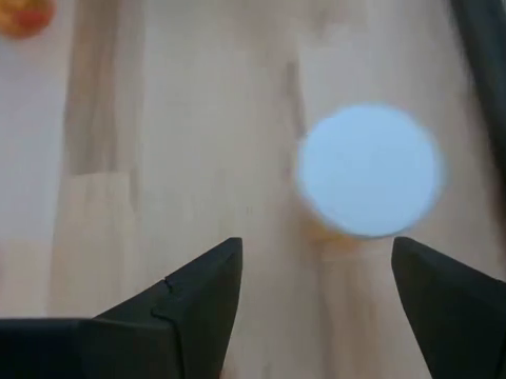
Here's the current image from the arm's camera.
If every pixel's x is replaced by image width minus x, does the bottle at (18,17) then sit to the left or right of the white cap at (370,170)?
right
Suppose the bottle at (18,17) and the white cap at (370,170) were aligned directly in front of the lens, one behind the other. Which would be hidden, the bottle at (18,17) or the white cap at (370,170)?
the bottle
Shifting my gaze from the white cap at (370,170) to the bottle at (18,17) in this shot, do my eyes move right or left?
left
